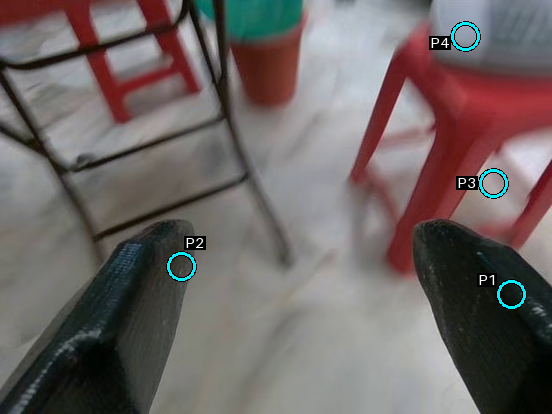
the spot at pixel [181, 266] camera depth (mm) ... 92
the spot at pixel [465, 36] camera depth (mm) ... 547
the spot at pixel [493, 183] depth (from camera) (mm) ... 924
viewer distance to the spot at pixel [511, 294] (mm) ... 62
